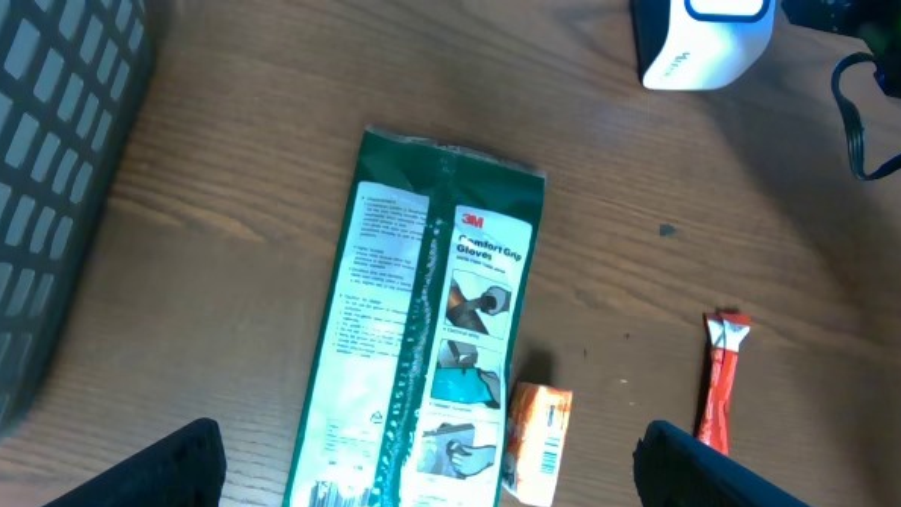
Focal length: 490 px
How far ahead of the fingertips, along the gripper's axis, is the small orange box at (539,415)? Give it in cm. 17.7 centimeters
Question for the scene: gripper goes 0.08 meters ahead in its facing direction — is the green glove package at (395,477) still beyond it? yes
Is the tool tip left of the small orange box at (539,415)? yes
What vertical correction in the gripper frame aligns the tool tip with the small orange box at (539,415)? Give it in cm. down 15.2 centimeters
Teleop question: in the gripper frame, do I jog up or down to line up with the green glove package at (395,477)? down
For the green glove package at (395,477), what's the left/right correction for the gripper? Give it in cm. left 2.0 centimeters
